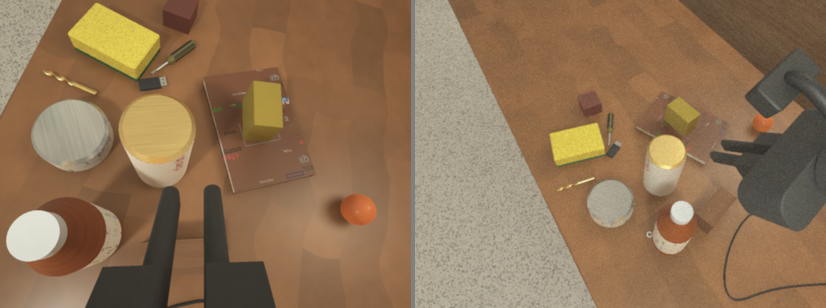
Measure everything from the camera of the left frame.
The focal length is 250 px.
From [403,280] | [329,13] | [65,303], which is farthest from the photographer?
[329,13]

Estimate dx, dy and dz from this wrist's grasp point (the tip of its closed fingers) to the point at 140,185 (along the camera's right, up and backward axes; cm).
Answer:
(-7.4, -1.4, -16.9)

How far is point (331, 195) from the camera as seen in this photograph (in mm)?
350

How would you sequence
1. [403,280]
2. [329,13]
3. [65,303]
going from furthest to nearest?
1. [329,13]
2. [403,280]
3. [65,303]

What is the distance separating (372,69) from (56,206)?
0.496 meters

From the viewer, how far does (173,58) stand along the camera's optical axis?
1.209ft

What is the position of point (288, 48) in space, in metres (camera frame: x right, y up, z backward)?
(0.136, 0.176, -0.419)

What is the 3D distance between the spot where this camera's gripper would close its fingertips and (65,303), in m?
0.229

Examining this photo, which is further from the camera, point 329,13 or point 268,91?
point 329,13

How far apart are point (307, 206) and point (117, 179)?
252 mm

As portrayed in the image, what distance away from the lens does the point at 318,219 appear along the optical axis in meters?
0.337

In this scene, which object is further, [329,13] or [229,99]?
[329,13]

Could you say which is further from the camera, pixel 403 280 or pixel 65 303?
pixel 403 280

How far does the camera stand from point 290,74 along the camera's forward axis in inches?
15.90

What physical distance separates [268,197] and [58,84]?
0.322 meters

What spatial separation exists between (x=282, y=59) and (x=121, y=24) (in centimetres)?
25.0

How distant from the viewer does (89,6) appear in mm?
390

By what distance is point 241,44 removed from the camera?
0.408 m

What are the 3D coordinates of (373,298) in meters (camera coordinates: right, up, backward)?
(0.210, -0.180, -0.317)

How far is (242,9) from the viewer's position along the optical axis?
43.0cm

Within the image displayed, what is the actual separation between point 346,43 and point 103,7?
0.396 m

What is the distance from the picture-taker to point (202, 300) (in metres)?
0.287

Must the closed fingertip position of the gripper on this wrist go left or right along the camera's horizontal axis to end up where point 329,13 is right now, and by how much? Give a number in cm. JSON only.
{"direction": "right", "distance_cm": 23.2}

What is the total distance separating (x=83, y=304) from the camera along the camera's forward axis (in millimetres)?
273

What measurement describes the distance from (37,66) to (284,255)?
16.26 inches

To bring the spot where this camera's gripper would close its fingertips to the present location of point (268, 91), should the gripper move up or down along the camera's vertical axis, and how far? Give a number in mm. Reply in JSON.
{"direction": "up", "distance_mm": 103}

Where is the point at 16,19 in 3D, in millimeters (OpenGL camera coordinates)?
(-805, 572, -1079)
